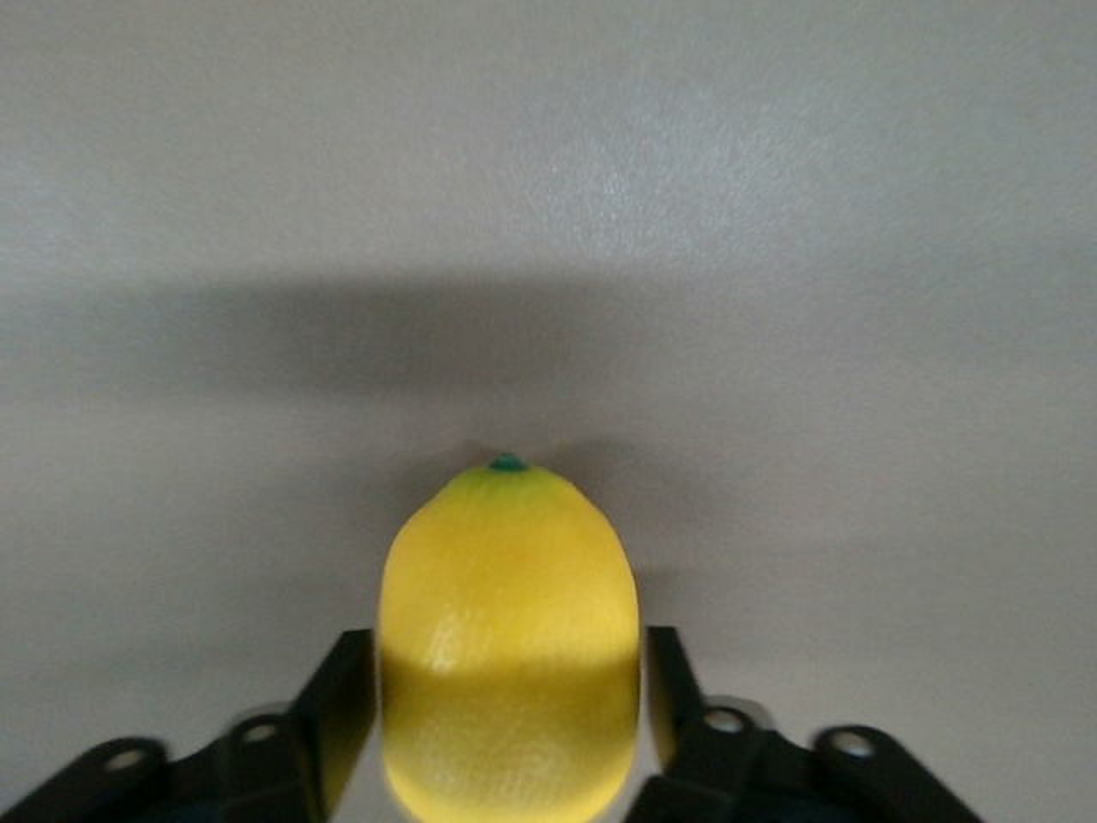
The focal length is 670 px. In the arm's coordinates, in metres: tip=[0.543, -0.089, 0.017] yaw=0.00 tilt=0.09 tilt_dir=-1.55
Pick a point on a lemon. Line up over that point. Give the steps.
Lemon: at (508, 626)
Going straight down, the gripper lands at: (509, 655)
Error right in the image ≈ 0.002 m
Error up in the image ≈ 0.028 m
Image right, in the arm's axes = (cos(yaw), sin(yaw)) = (cos(0.00), sin(0.00)) = (1.000, 0.000)
Image up, in the arm's axes = (-sin(yaw), cos(yaw)) = (0.000, 1.000)
Move = error right · image right + error up · image up = 0.002 · (1.000, 0.000) + 0.028 · (0.000, 1.000) = (0.002, 0.028) m
New position = tip + move = (0.543, -0.089) + (0.002, 0.028) = (0.545, -0.061) m
Length of the move = √(0.002² + 0.028²) = 0.028 m
Lined up already (within 0.02 m)? 0.028 ≥ 0.02, so no
